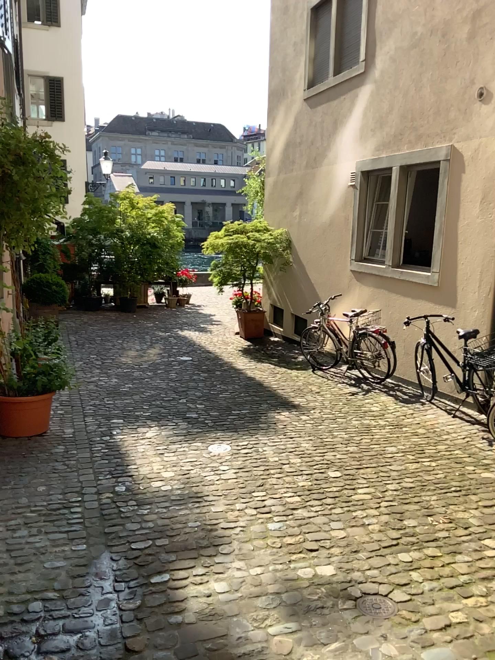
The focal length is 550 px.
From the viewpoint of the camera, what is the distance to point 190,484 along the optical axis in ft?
12.5

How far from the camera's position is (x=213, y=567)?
281 centimetres

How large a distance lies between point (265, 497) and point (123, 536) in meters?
0.98

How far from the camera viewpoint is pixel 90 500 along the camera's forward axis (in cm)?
351

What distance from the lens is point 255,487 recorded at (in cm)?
378

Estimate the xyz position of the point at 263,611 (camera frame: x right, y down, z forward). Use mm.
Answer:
(65, 1281, 2488)

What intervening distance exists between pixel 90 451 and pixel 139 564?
1.67 m

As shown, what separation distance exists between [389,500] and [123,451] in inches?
81.0

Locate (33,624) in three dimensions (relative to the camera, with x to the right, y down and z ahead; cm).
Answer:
(-92, 127, 235)

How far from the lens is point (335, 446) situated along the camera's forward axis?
4598mm

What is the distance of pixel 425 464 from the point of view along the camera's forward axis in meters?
4.24

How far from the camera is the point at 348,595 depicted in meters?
2.61

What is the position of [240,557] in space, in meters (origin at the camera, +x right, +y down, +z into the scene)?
(-0.05, 1.21, 2.91)

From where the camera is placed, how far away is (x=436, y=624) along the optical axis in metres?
2.40

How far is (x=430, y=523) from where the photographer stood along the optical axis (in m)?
3.31
